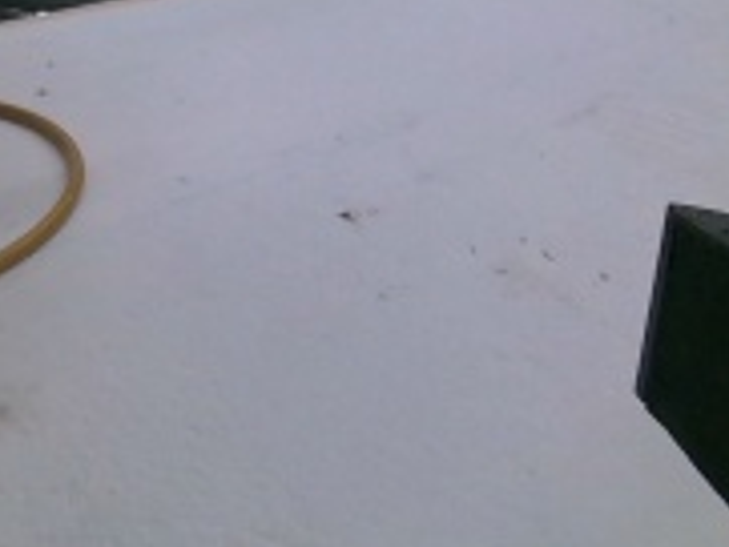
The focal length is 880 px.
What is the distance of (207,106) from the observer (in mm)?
342

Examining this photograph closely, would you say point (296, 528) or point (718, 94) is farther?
point (718, 94)

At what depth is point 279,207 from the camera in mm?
277

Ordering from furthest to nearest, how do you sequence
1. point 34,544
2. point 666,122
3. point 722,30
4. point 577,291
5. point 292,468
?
point 722,30 → point 666,122 → point 577,291 → point 292,468 → point 34,544

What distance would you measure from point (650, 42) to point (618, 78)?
6.0 centimetres

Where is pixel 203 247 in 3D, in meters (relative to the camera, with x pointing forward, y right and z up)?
(0.254, -0.048, 0.008)

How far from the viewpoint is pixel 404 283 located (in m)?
0.25

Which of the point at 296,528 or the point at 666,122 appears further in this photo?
the point at 666,122

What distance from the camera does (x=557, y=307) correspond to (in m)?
0.24

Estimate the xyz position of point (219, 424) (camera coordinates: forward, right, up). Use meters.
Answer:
(0.193, -0.032, -0.033)

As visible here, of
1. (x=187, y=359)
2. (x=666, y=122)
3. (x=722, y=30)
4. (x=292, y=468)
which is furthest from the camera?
(x=722, y=30)

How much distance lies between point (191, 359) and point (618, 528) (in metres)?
0.10

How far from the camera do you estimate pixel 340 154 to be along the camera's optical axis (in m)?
0.31

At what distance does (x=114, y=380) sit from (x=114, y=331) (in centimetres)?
1.8

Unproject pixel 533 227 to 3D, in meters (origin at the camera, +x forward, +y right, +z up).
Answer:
(0.279, 0.050, 0.015)

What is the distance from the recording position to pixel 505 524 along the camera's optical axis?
180 millimetres

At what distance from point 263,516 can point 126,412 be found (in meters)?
0.04

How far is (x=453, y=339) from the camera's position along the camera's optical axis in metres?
0.23

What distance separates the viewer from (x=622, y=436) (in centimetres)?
20.5

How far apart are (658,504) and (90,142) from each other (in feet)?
0.71

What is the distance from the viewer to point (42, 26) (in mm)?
415

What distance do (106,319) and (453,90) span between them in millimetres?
204

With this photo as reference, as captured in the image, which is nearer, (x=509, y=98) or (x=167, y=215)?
(x=167, y=215)
